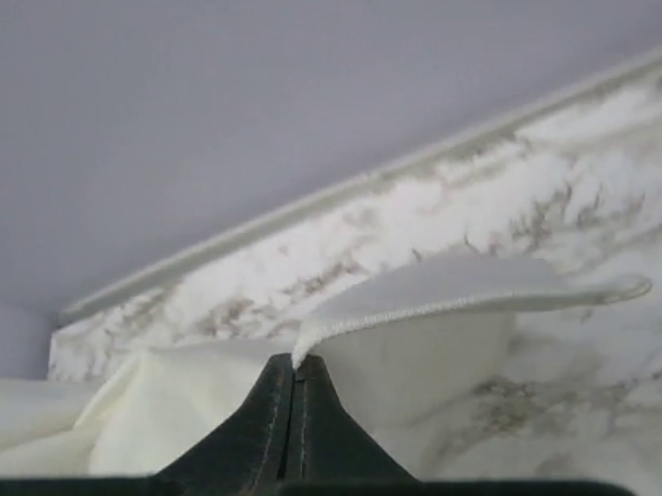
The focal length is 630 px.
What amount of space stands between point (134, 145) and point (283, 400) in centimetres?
53.7

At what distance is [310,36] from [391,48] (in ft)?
0.212

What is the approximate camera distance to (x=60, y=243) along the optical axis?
2.566ft

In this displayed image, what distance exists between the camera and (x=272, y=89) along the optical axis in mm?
539

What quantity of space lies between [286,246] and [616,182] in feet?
1.119

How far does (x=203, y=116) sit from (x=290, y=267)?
7.57 inches

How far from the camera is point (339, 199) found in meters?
0.668

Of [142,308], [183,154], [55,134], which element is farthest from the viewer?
[142,308]

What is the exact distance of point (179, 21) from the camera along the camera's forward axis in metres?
0.468

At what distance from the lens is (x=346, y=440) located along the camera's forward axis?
91 mm

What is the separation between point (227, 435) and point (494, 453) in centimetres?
43.1

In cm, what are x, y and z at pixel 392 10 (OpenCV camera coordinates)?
(4.5, -17.2, 46.8)

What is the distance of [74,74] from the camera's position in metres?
0.511

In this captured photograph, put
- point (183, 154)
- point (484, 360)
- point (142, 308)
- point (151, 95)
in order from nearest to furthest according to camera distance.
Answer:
1. point (484, 360)
2. point (151, 95)
3. point (183, 154)
4. point (142, 308)

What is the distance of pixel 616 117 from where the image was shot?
20.00 inches

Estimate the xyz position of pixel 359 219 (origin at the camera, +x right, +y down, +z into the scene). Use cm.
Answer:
(2.8, -2.9, 64.3)

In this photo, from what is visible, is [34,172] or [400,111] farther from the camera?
[34,172]

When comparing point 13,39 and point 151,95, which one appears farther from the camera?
point 151,95

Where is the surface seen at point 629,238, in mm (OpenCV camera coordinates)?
(221, -7, 469)

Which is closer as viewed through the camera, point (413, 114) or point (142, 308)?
point (413, 114)

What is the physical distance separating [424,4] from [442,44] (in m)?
0.046

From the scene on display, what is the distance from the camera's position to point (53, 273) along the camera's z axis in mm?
864

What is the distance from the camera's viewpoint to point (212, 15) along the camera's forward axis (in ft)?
1.519
